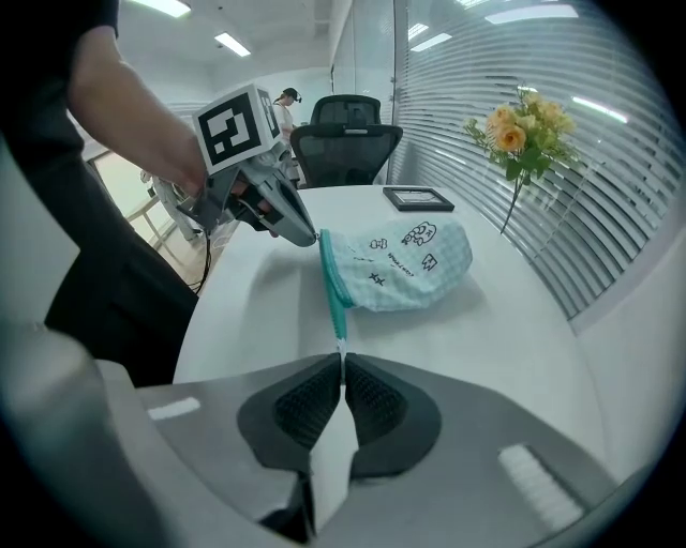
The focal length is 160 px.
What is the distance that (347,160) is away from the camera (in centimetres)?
72.5

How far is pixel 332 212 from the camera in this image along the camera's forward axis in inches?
13.63

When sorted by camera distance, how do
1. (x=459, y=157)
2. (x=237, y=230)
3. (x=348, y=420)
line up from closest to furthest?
(x=348, y=420) < (x=237, y=230) < (x=459, y=157)

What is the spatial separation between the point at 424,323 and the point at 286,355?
0.154 m

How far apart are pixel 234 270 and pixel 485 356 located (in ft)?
1.204

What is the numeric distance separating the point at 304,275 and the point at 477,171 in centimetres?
54.2

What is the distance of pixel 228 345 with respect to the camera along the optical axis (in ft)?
0.508

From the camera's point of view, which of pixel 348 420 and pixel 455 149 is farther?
pixel 455 149

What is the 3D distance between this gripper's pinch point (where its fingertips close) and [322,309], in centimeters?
8.3

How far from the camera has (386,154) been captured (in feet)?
2.432

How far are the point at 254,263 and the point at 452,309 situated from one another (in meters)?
0.296

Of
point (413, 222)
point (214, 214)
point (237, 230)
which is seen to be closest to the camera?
point (214, 214)

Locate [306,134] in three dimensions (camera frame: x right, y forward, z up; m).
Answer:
(-0.159, 0.550, 0.576)

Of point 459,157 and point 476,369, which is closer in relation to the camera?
point 476,369

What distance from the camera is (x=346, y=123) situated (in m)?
0.534

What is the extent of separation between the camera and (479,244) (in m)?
0.268

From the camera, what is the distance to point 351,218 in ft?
1.066

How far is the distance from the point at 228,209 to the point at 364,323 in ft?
0.682

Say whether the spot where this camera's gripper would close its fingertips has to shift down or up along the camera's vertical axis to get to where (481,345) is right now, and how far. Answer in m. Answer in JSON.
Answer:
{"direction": "down", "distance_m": 0.032}

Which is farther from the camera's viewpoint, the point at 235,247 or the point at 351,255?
the point at 235,247

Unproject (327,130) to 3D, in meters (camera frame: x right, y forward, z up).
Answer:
(-0.070, 0.547, 0.591)

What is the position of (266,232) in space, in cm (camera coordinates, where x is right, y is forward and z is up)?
(-15.7, 30.5, 7.9)

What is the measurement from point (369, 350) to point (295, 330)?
8.2 centimetres

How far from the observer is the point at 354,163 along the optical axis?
756 millimetres

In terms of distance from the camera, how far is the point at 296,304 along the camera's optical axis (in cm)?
19.3

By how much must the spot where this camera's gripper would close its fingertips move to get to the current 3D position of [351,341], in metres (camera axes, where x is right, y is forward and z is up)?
(0.014, 0.054, -0.020)

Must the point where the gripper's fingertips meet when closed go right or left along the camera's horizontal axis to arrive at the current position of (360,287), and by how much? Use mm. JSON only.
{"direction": "right", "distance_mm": 24}
